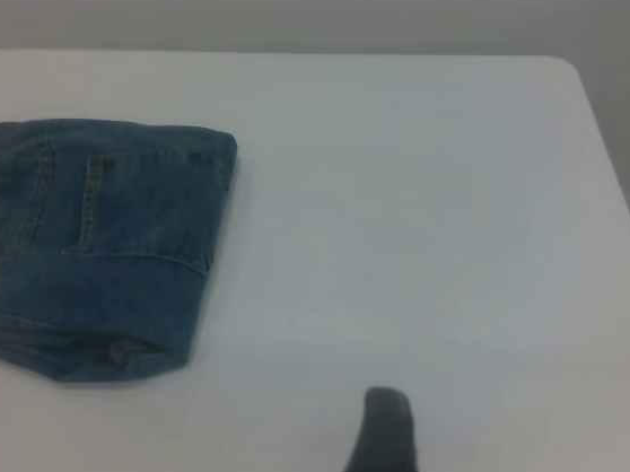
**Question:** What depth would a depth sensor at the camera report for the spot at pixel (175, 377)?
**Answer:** 471 millimeters or so.

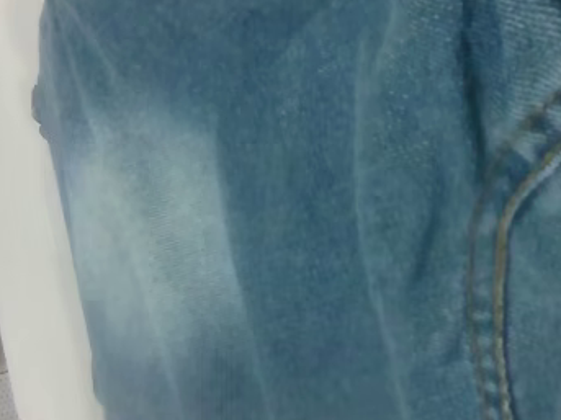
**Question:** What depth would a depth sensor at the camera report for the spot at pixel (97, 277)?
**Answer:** 443 millimeters or so.

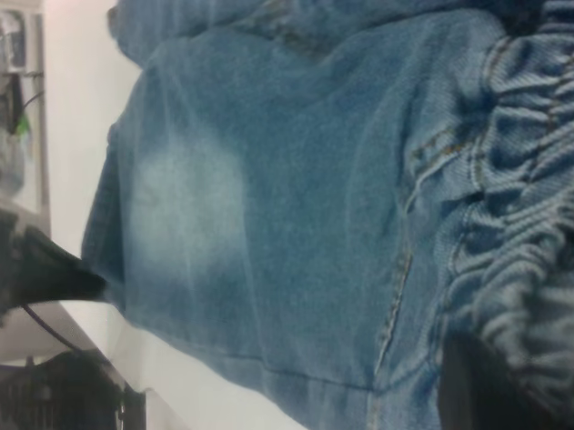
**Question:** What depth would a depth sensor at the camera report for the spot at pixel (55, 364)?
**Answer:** 2342 millimeters or so.

